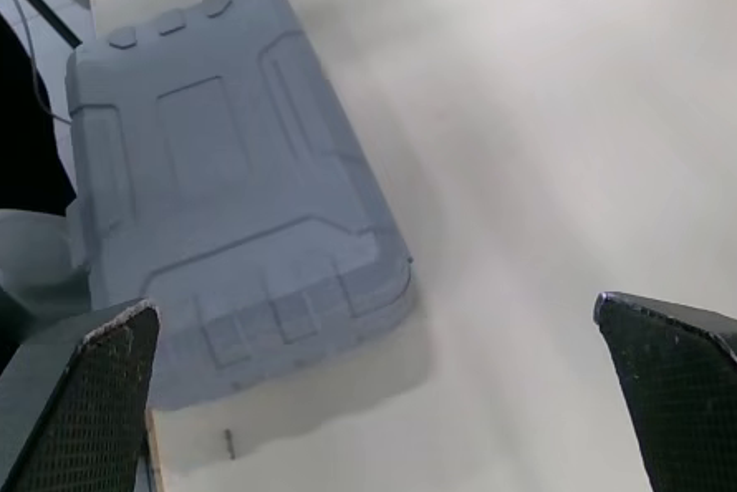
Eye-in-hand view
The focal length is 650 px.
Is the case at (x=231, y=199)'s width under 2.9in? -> No
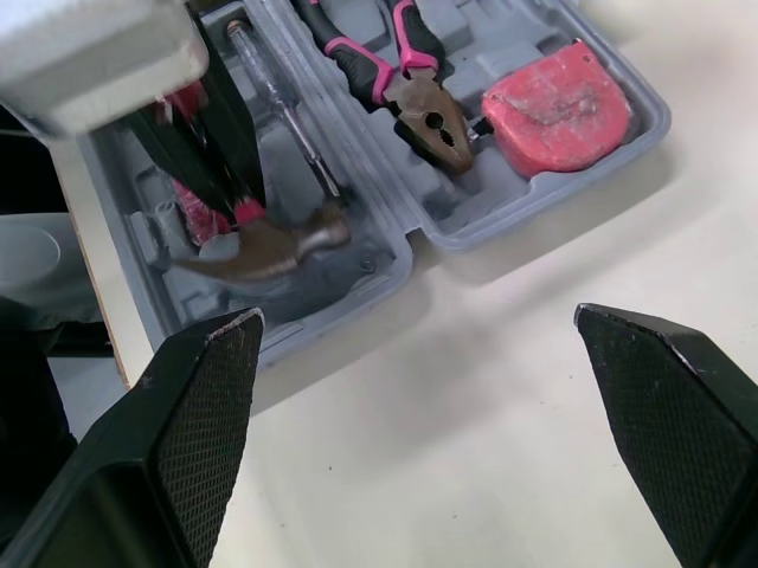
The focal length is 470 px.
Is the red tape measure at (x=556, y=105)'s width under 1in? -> No
